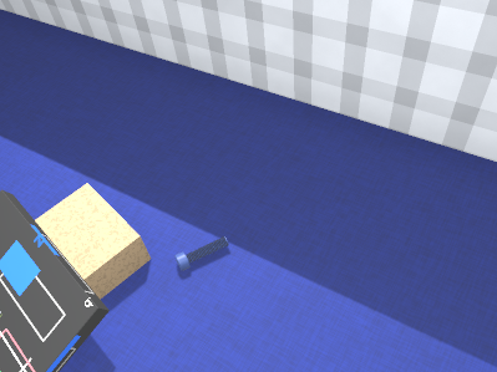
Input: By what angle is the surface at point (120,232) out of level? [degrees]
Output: 0
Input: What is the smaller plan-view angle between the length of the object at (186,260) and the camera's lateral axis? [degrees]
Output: 27
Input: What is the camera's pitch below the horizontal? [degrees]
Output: 51
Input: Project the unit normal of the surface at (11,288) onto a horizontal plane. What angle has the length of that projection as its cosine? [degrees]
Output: 68
